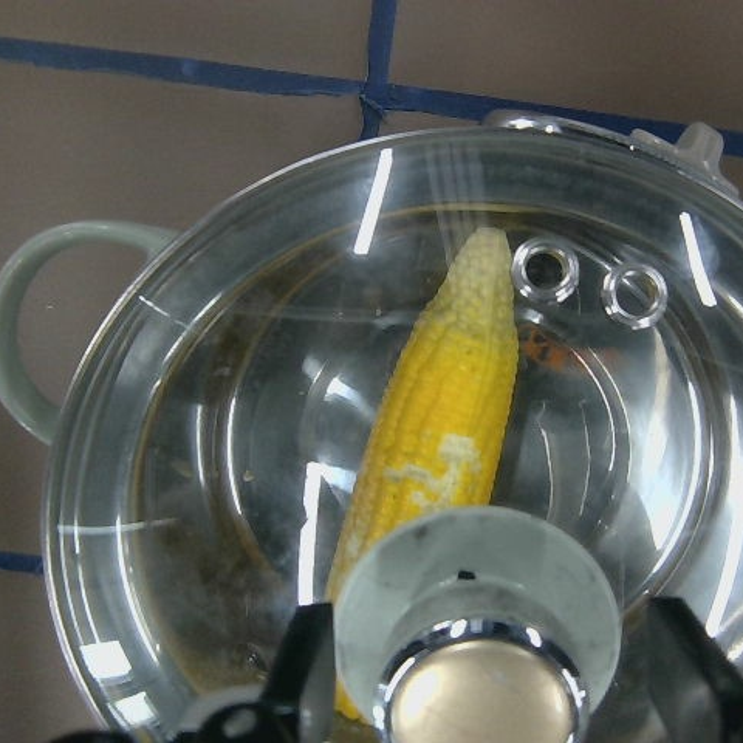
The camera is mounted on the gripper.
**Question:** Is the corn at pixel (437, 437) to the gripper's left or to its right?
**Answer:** I'd say left.

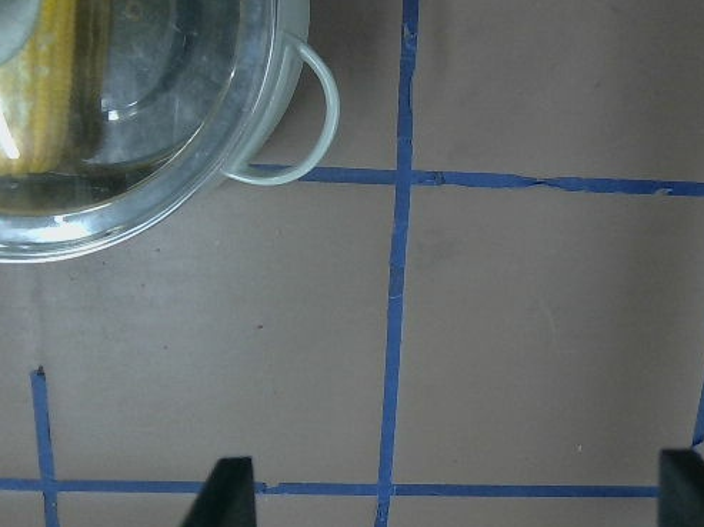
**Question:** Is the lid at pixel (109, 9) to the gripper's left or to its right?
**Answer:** I'd say left.

